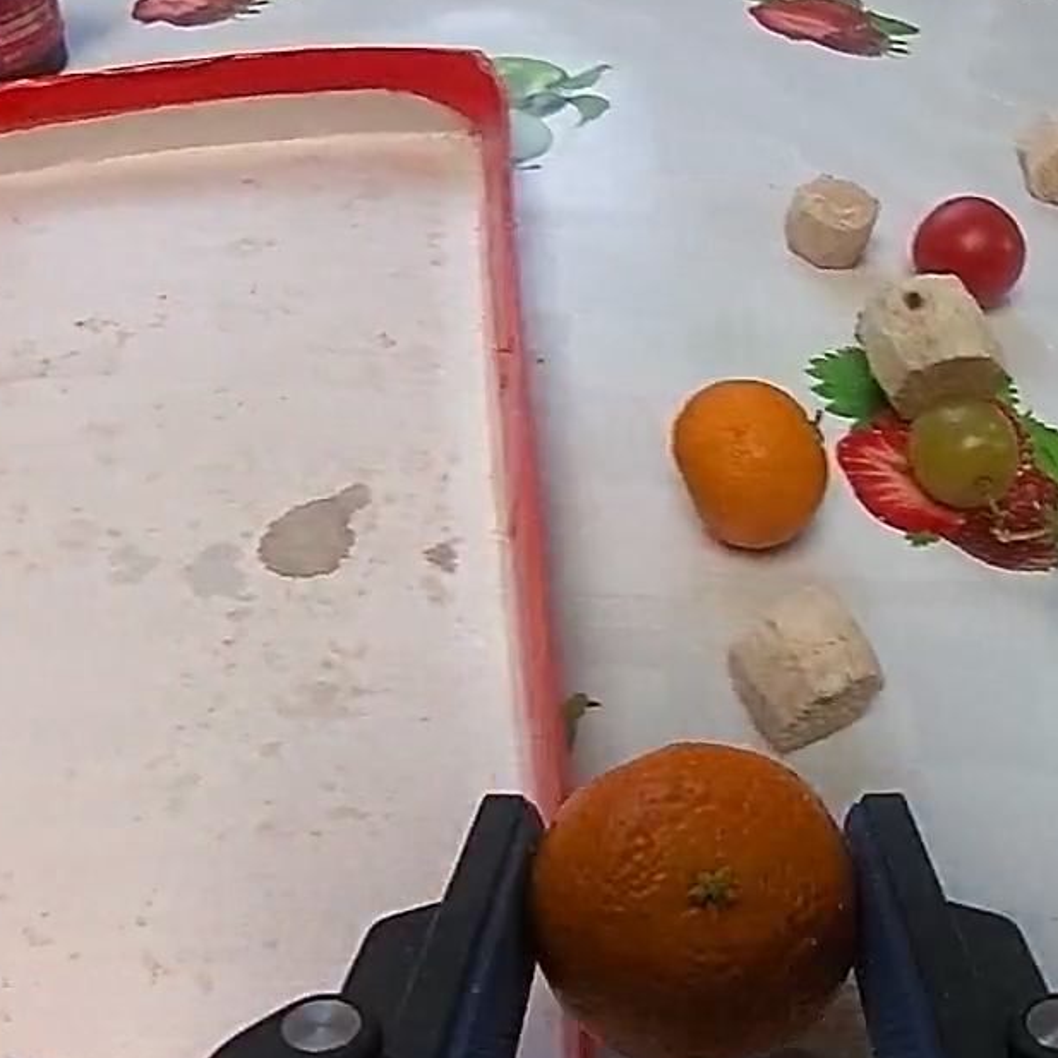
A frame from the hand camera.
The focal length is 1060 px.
Query: To swap the places of the red tomato near [966, 237] and the orange near [690, 880], which way in the image must the red tomato near [966, 237] move, right or left?
Result: left
Query: Does a leftward nudge carry the red tomato near [966, 237] away from the centre or toward the centre of the image?
Result: toward the centre
Query: Measured horizontally, which side edge of the photo is a shorter distance from the orange near [690, 880]: right or left?
Result: right
Query: If a level laser beam moves downward across the image from its top, which of the orange near [690, 880] or the red tomato near [966, 237] does it cross first?
Result: the red tomato
